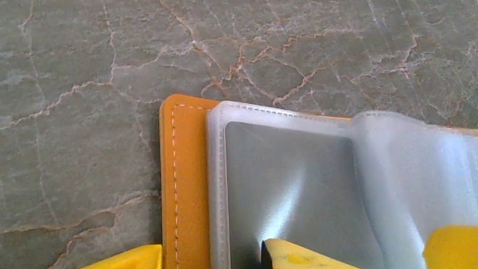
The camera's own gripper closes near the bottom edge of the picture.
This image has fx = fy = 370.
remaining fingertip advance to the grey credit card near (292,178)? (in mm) 29
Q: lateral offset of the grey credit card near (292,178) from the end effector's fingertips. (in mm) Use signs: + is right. 24
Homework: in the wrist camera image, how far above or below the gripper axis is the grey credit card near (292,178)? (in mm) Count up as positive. 6
